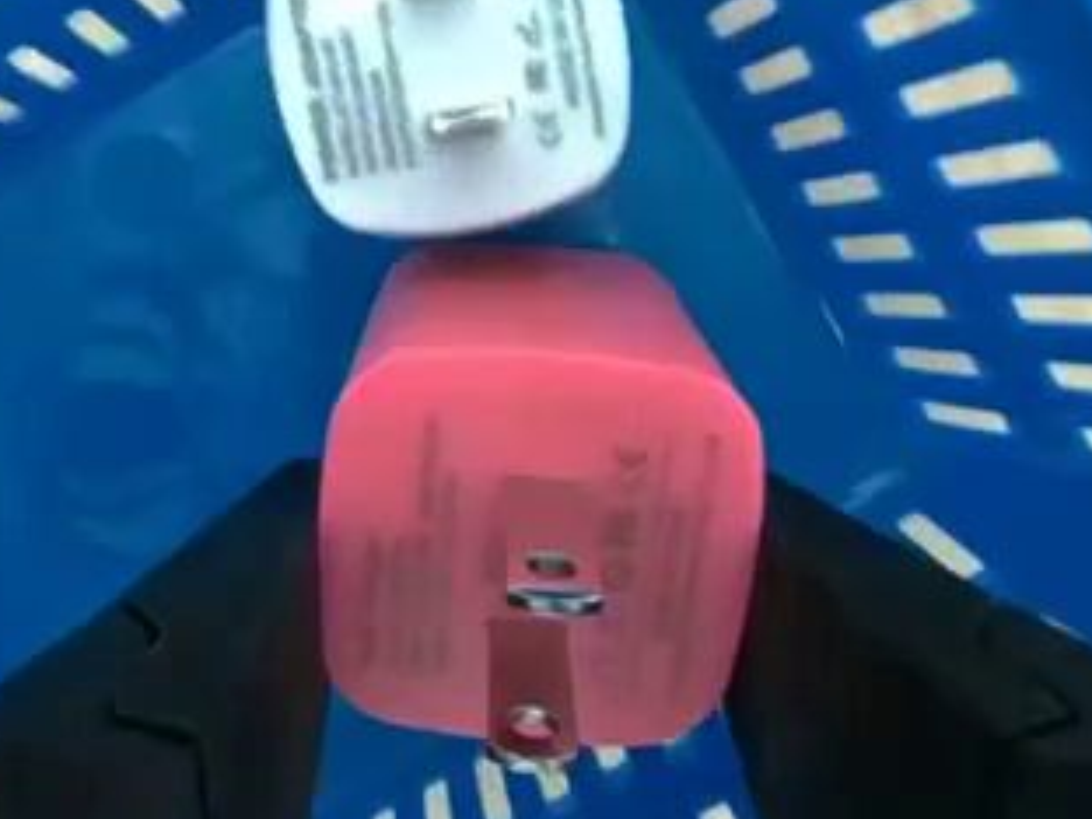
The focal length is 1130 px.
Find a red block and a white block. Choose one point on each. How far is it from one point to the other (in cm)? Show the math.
Red block: at (540, 533), depth ≈ 8.7 cm
White block: at (439, 54), depth ≈ 9.1 cm
Offset across the image ≈ 3.9 cm
Depth offset = 9.1 − 8.7 = 0.4 cm
Straight-line distance = √(offset across the image² + depth offset²) = √(3.9² + 0.4²) = 3.9 cm
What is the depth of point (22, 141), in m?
0.13
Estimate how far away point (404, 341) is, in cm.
8.8
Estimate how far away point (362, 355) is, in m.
0.09
